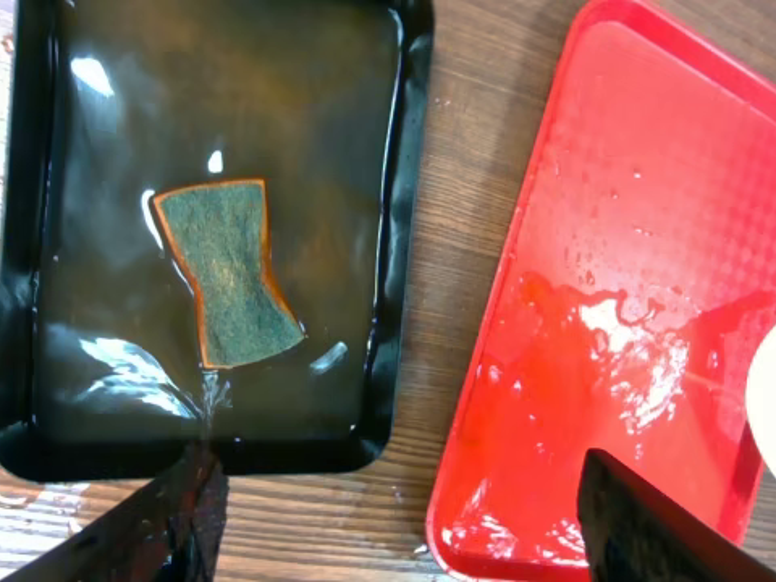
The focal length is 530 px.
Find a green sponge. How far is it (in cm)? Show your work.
Pixel: (212, 215)
Opposite edges: (206, 185), (253, 361)
Size in pixels = √((253 − 206)² + (361 − 185)²) = 182 px
Real size ≈ 9.1 cm
Distance from the camera = focal length × real size ÷ size in pixels = 530 × 9.1 ÷ 182 = 26.5 cm
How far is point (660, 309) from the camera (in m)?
0.396
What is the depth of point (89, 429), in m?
0.266
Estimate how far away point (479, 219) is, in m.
0.339
